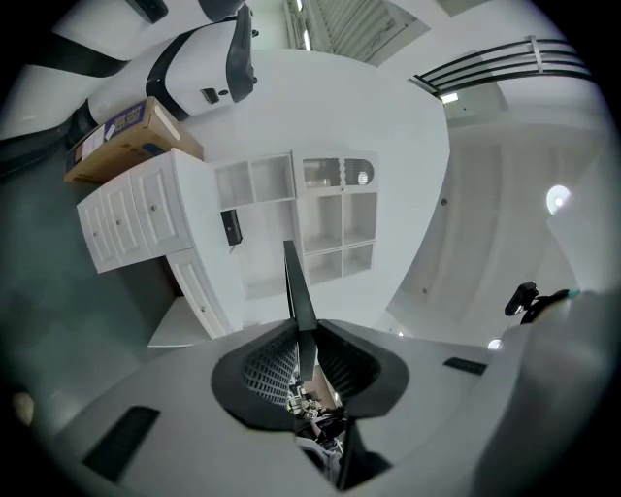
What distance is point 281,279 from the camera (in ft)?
4.02

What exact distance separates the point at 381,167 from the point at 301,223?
0.96m

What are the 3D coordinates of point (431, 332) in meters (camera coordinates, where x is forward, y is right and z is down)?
(3.250, 3.583, 2.530)

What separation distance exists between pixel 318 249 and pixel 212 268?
0.69 m

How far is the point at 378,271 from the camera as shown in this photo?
1616 millimetres

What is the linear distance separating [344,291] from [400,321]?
3.75 m

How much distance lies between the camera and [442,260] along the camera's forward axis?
3.26m

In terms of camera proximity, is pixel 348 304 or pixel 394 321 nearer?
pixel 348 304

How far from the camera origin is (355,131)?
1.01 meters

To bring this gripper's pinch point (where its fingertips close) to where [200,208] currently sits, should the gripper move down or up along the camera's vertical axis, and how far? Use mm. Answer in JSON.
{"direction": "up", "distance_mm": 226}

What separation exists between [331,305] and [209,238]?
1383 mm

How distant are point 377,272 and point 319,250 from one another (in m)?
0.96

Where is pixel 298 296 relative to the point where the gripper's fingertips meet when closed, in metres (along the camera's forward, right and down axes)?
(0.011, -0.018, -0.012)

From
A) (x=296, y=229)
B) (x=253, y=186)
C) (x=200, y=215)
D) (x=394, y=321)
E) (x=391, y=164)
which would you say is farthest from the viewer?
(x=394, y=321)

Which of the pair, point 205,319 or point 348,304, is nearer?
point 205,319

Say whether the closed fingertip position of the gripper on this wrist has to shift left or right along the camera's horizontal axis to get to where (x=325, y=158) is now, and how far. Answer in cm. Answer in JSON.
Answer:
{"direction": "right", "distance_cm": 8.4}

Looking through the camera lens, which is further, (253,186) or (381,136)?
(381,136)

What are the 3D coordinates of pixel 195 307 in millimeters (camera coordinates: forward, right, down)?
(528, -512, 267)

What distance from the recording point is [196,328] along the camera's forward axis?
73.5cm

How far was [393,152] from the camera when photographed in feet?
3.80

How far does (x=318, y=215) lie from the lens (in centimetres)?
118.0

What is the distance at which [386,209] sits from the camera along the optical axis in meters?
1.34

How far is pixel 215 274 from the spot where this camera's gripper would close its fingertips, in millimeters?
663

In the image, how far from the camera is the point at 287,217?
1122 mm

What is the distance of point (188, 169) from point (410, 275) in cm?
520.6

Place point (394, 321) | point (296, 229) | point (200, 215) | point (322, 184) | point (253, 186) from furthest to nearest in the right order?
1. point (394, 321)
2. point (296, 229)
3. point (322, 184)
4. point (253, 186)
5. point (200, 215)

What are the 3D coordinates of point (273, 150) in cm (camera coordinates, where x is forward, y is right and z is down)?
(90.9, -26.4, -68.2)
